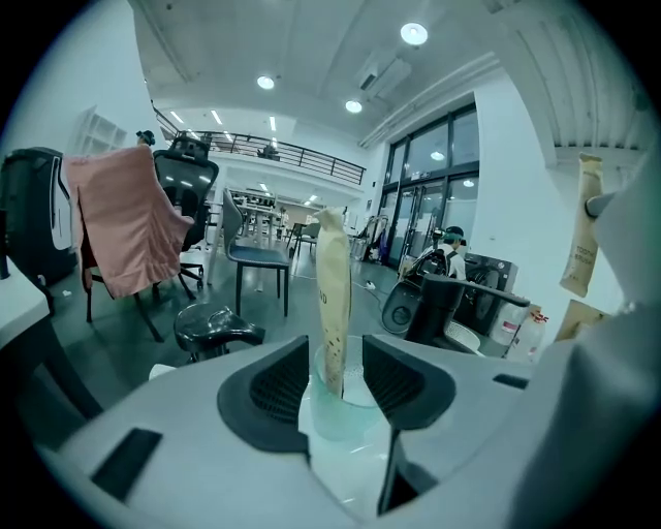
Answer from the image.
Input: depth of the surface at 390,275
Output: 337.7 cm
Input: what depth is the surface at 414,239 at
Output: 363.8 cm
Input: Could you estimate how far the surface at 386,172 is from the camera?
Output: 482.3 cm
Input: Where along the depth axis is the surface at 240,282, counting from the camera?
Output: 89.0 cm
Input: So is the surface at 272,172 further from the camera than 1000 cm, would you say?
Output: nope
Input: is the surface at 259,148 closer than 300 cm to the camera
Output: nope
